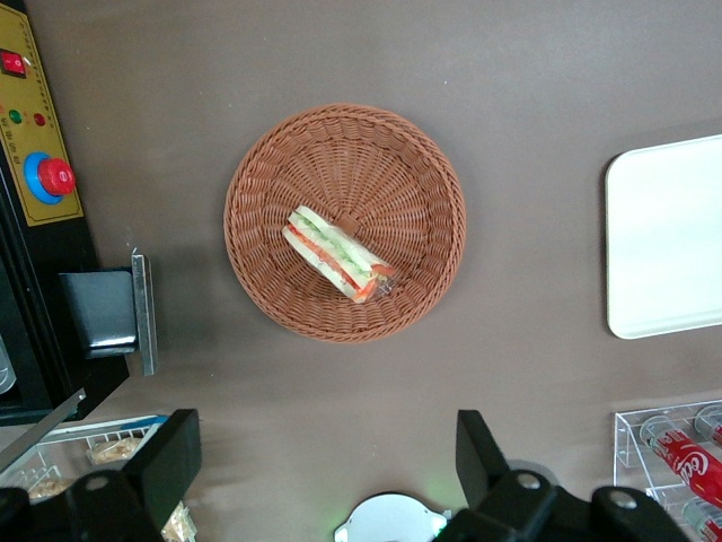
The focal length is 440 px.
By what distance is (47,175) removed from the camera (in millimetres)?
485

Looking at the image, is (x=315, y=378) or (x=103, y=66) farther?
(x=315, y=378)

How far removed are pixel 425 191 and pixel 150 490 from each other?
489mm

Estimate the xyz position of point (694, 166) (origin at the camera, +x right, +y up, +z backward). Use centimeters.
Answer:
(42.9, 14.3, -56.5)

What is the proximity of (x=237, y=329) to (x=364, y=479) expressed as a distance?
1.060 feet

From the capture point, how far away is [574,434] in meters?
0.686

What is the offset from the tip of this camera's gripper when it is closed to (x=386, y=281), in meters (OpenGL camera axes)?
(0.039, 0.047, -0.356)

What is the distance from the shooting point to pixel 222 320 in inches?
24.61

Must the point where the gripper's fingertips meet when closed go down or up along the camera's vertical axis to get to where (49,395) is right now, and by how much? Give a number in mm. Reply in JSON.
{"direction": "down", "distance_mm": 81}

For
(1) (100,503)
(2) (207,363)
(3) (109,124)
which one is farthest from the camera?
(2) (207,363)

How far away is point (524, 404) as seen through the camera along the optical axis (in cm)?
67.0

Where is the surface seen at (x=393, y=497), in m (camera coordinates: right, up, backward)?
(0.046, -0.348, -0.687)

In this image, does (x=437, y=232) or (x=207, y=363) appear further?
(x=207, y=363)

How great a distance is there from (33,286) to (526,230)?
0.593 metres

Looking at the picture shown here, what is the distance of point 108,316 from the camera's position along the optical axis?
542 millimetres

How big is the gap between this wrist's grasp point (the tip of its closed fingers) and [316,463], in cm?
59.3

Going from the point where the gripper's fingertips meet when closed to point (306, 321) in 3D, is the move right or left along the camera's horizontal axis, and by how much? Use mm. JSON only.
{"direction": "left", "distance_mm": 64}

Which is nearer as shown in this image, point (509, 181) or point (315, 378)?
point (509, 181)

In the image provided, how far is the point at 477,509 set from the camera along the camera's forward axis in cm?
9.2

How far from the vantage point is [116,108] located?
1.776ft

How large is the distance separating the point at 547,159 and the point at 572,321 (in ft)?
0.769

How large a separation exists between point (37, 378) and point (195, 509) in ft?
1.234

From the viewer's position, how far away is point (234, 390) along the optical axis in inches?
25.93

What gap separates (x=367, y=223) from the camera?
0.567 metres

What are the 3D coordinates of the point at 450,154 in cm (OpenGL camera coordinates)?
(11.1, 15.7, -56.0)

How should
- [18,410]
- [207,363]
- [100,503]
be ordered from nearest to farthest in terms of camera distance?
[100,503] → [18,410] → [207,363]

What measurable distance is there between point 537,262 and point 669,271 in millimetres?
187
